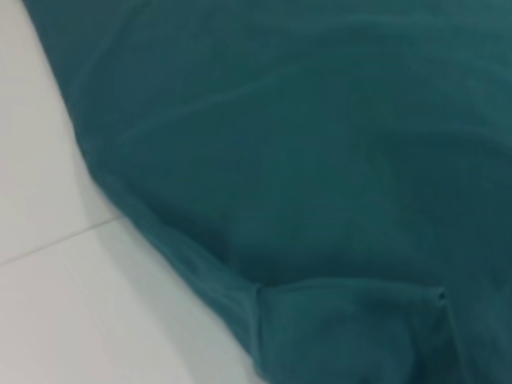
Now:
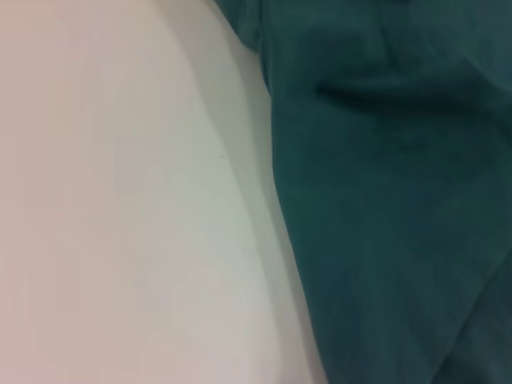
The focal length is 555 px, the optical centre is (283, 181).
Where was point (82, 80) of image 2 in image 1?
out of view
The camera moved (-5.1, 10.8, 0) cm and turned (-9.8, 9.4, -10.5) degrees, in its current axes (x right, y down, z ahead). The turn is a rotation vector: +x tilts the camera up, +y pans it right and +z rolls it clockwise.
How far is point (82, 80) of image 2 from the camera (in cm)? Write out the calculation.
Same point in image 1: out of view, so can't triangulate
Estimated depth ≈ 25.9 cm
